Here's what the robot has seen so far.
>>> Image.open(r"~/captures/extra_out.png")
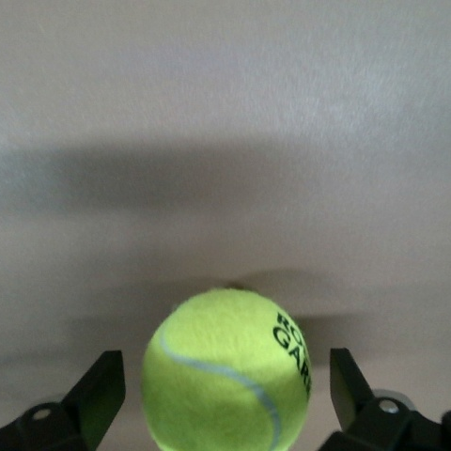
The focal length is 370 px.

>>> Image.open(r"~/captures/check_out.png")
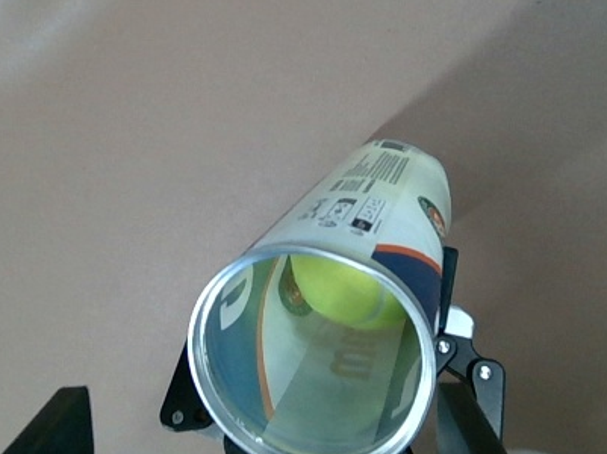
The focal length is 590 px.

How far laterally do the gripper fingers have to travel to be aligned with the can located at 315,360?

1.5 centimeters to the right, approximately.

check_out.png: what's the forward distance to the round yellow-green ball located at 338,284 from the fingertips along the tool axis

5.4 centimeters ahead.

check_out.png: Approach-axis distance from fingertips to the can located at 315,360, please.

3.9 centimeters.

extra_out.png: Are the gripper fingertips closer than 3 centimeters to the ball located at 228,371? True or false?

false

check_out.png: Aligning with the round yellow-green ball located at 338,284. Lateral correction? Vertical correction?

Shift it 2.4 centimeters to the right and 1.5 centimeters up.

